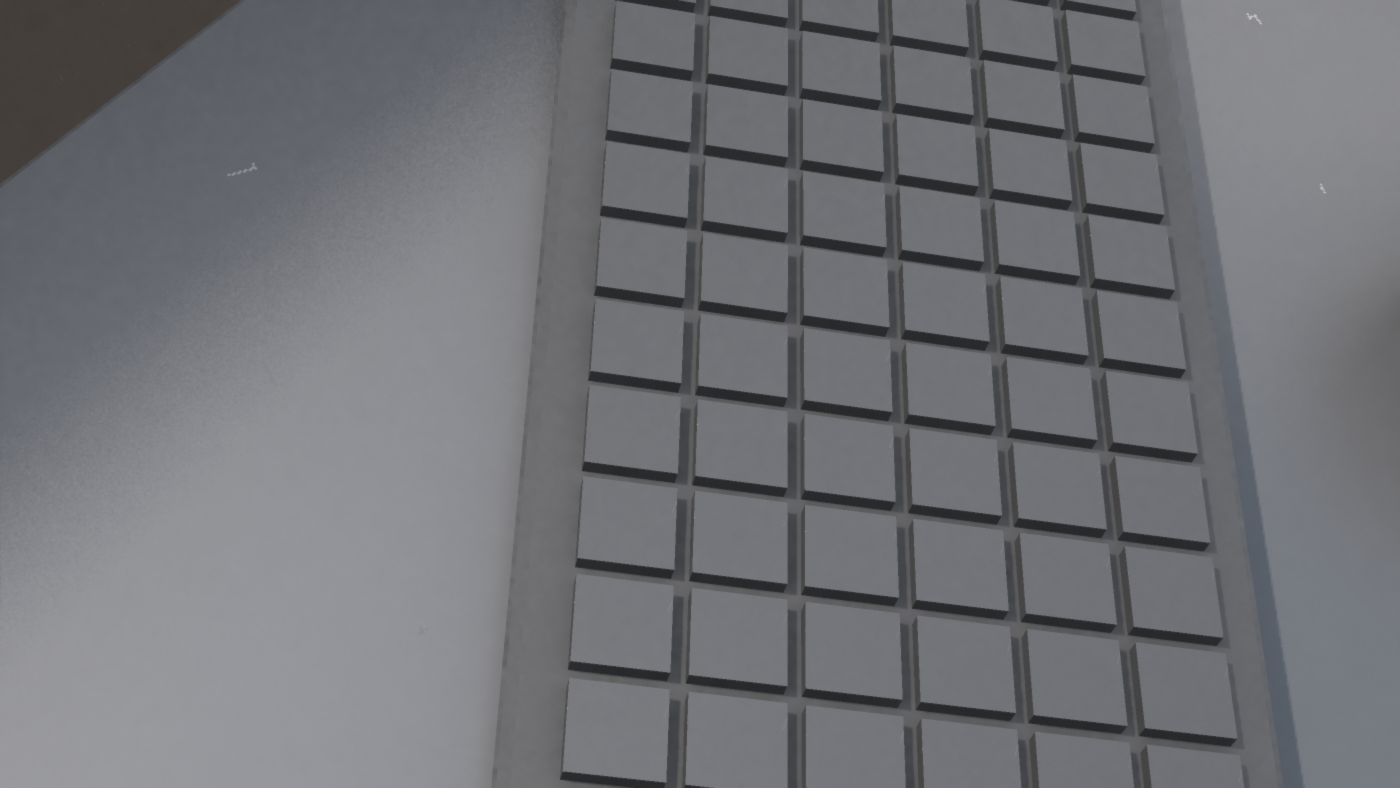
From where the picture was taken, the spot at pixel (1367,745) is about 37.1 cm away.
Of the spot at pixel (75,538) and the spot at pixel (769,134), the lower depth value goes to the spot at pixel (75,538).
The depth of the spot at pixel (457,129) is 41.4 cm.
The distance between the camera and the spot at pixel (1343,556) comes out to 39.5 cm.
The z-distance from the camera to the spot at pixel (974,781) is 33.2 cm.
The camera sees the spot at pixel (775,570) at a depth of 34.8 cm.
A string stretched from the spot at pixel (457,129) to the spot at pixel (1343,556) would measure 18.8 cm.
